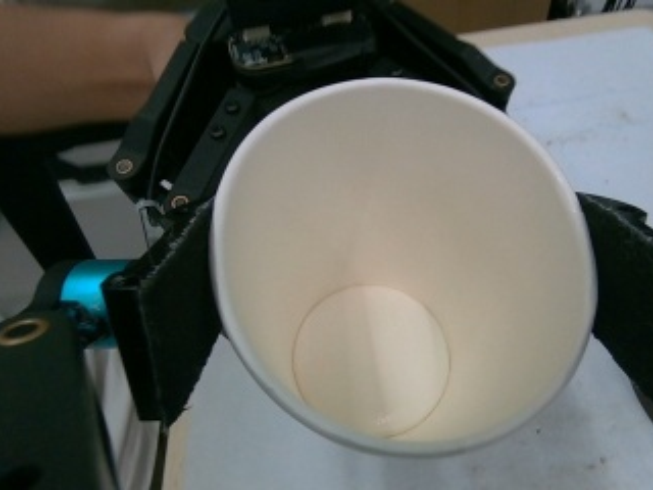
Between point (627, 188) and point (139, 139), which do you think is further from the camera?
point (627, 188)

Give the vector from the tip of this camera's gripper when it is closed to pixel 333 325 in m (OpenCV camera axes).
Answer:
(-0.016, 0.016, 0.012)

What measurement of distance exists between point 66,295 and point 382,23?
0.461ft

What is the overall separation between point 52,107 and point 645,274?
0.341 m

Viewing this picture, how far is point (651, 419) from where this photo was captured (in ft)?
0.686

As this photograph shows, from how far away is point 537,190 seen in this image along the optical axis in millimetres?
90

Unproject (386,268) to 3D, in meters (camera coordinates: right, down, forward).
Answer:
(0.017, 0.007, 0.126)

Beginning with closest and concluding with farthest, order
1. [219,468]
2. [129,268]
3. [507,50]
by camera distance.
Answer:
[129,268], [219,468], [507,50]

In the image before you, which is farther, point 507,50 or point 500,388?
point 507,50

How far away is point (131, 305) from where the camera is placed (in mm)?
71

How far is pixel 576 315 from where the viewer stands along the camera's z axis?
0.082 metres

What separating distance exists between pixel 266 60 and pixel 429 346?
0.355 ft

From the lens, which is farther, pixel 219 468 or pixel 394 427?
pixel 219 468

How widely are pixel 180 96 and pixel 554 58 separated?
46.8cm

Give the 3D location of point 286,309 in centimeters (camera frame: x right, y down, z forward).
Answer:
(-1.0, 1.6, 11.1)

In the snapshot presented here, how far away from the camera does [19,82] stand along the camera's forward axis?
0.292 meters

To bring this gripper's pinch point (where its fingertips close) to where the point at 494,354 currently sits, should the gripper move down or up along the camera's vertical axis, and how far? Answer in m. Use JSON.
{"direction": "down", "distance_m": 0.018}

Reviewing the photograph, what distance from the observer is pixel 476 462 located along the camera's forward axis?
211mm

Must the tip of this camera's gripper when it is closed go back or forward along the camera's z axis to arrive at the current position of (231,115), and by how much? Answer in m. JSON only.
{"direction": "forward", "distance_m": 0.039}

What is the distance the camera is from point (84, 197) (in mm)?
1503

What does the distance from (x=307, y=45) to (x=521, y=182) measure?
0.098 meters

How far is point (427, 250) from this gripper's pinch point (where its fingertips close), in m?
0.011

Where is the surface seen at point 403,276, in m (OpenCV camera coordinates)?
(0.022, 0.009, 0.126)

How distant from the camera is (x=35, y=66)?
28.3cm

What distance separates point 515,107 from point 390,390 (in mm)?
389

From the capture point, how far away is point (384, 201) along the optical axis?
0.356ft

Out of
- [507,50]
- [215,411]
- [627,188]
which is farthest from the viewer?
[507,50]
